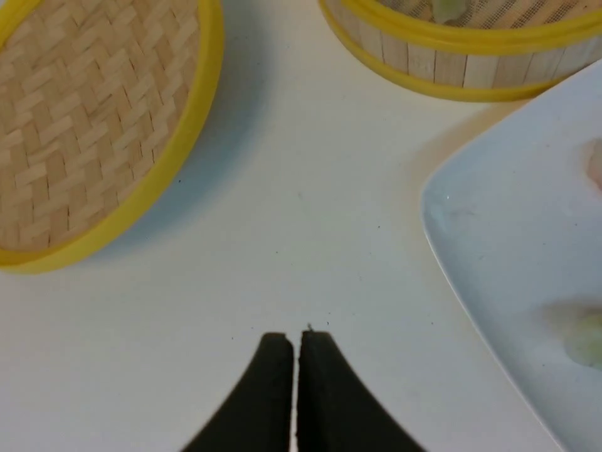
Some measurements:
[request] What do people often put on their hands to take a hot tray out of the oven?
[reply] Oven mitts
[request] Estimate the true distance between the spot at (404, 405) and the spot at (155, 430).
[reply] Approx. 6.2 in.
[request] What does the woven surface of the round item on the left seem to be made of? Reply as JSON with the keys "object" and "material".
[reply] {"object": "round woven item", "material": "bamboo"}
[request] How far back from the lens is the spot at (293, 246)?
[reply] Approx. 14.7 in.
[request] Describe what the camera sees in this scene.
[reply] A pale tabletop holds a round woven item with a yellow rim on the left and part of a steamer-like basket at the top. On the right is a white dish with a pale green item and a pinkish item, both cut off by the edge of the photo. Dark gripper fingers reach in from the bottom.
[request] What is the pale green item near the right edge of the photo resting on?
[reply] It is resting on the white dish.
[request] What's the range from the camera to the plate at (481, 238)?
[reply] Approx. 13.6 in.
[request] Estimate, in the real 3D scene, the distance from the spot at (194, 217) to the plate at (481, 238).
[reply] Approx. 7.4 in.
